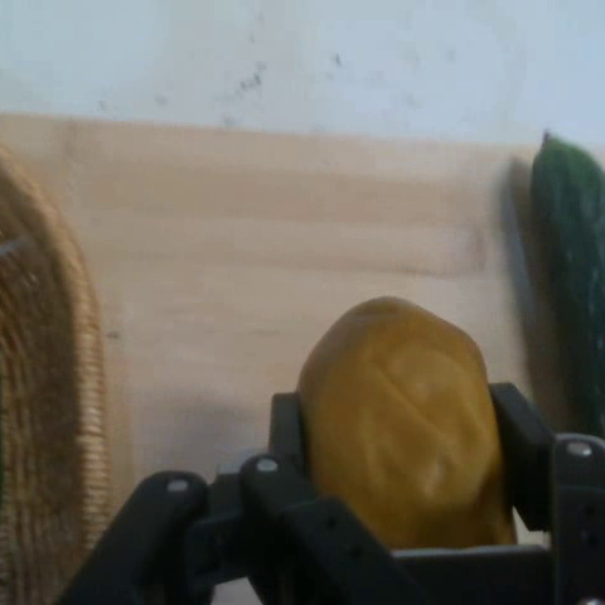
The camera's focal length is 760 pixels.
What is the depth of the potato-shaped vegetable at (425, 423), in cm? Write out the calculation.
True span ≈ 4.0 cm
Opposite edges: (306, 442), (494, 413)
Span in the image = sqrt((494 - 306)^2 + (442 - 413)^2) = 190 px
Distance from the camera = focal length * true span / span in the image = 760 * 4.0 / 190 = 16.0 cm
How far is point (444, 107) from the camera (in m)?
0.375
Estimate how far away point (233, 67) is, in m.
0.374
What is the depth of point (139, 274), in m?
0.337
